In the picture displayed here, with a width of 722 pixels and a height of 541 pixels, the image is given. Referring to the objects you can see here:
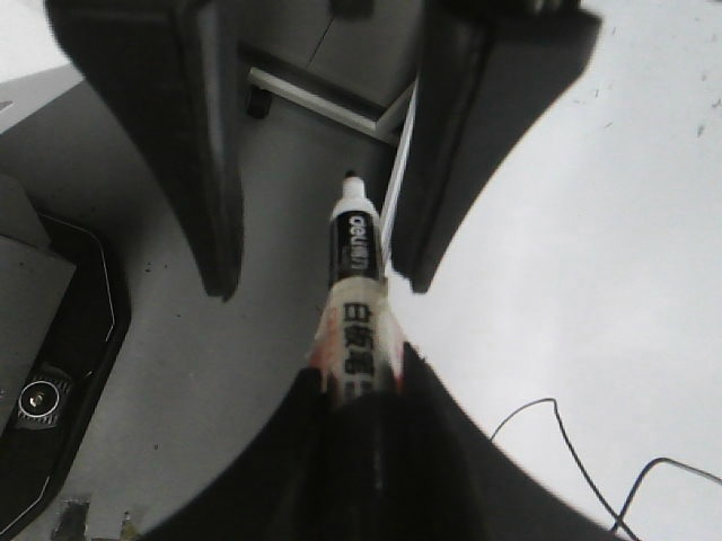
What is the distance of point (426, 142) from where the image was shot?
0.11 m

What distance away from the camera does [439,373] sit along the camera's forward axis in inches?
15.68

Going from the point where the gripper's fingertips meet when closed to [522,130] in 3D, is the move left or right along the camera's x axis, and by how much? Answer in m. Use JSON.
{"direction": "right", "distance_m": 0.029}

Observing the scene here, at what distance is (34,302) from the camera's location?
0.74 meters

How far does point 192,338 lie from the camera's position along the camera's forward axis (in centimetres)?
106.4

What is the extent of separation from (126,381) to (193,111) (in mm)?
1023

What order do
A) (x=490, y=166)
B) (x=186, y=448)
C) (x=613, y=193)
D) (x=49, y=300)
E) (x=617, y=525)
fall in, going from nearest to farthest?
1. (x=490, y=166)
2. (x=617, y=525)
3. (x=613, y=193)
4. (x=49, y=300)
5. (x=186, y=448)

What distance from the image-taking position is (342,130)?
1.25 metres

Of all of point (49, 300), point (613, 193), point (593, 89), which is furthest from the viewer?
point (49, 300)

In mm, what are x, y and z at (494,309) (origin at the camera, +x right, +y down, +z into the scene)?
(96, 36, 390)

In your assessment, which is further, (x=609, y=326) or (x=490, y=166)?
(x=609, y=326)

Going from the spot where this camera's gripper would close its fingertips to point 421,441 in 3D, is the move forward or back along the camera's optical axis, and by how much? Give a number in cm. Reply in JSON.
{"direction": "back", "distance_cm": 3.3}

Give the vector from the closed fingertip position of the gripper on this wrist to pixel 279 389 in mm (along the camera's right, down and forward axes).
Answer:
(-159, 232, 995)

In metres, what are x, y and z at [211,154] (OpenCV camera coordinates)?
(-0.027, -0.019, 0.104)

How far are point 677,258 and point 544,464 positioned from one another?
145 millimetres

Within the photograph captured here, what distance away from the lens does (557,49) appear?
0.300ft

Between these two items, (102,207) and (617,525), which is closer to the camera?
(617,525)

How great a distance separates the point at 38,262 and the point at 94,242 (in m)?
0.23

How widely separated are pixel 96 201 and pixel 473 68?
3.536ft

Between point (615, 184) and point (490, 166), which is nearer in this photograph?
point (490, 166)

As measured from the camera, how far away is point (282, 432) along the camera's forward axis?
3.38 inches

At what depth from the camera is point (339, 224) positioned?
15.3 centimetres

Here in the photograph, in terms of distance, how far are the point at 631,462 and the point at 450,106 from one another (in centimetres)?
28.6

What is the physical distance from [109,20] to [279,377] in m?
1.07

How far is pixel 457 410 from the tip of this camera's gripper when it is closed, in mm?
29

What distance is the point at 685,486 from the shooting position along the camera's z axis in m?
0.29

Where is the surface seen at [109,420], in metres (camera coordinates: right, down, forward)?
(-0.436, 0.288, 0.988)
